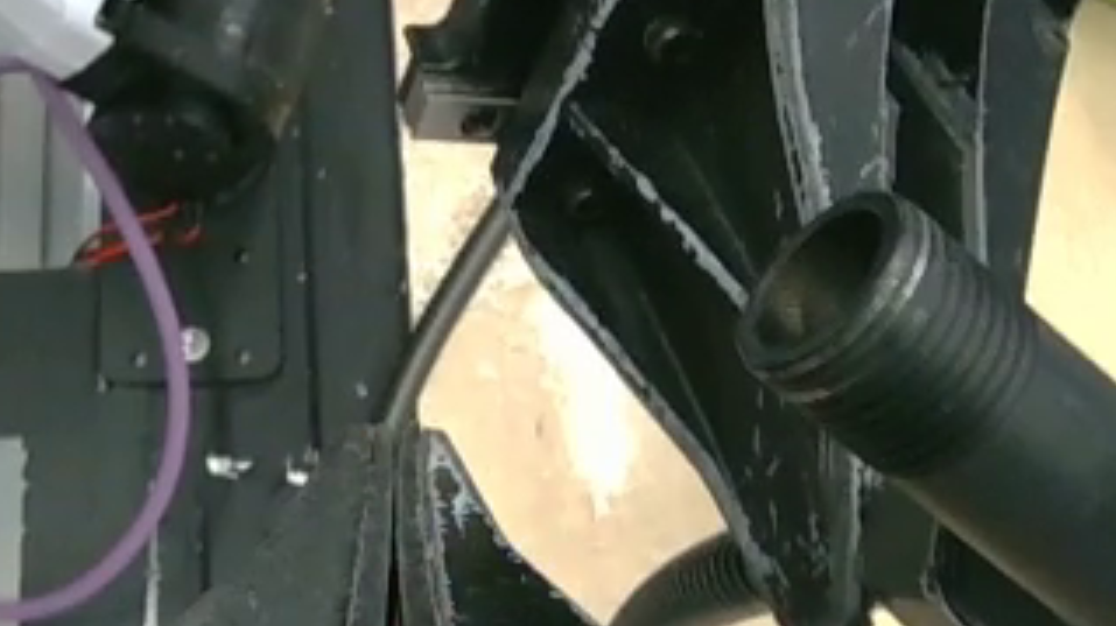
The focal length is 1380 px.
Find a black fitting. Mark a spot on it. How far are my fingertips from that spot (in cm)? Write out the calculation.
Where the fingertips would meet: pixel (395, 449), depth ≈ 14.9 cm
Black fitting: pixel (876, 323), depth ≈ 11.5 cm
Forward = object depth - fingertip depth = 11.5 - 14.9 = -3.4 cm
Right of the fingertips ≈ 4.1 cm
Down from the fingertips ≈ -1.5 cm
Distance = sqrt(forward^2 + right^2 + down^2) = sqrt((-3.4)^2 + 4.1^2 + (-1.5)^2) = 5.5 cm
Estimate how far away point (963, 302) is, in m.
0.116
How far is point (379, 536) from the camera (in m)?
0.107
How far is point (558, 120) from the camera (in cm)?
19.6
